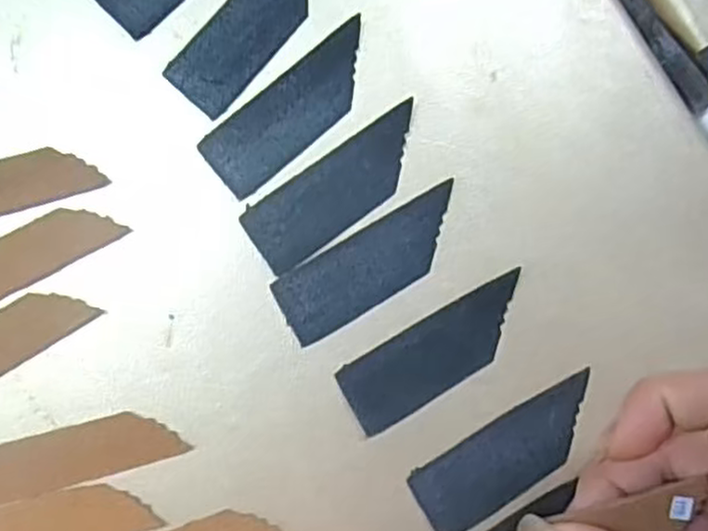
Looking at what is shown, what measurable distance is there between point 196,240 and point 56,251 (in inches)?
1.68

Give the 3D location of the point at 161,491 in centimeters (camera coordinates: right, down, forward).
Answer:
(-5.8, 6.9, 22.5)

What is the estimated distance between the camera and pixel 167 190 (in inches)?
9.20

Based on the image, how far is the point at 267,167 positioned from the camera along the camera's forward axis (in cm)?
23.5

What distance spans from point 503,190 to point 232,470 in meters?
0.122

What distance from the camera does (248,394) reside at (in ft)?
0.754

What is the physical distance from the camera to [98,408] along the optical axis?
22.6 cm

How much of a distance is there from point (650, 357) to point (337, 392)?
9.9 centimetres

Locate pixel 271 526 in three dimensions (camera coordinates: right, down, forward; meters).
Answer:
(-0.025, 0.079, 0.226)

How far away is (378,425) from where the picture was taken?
23.1cm

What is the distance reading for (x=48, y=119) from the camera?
231 mm

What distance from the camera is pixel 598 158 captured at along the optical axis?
246mm

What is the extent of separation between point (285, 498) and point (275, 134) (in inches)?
4.48

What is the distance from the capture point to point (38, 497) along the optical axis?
22.0 cm

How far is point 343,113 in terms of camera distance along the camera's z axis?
0.242 meters

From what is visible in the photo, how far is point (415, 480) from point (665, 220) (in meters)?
0.117

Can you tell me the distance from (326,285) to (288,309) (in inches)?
0.56

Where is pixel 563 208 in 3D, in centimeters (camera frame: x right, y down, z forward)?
(6.7, -1.8, 24.2)
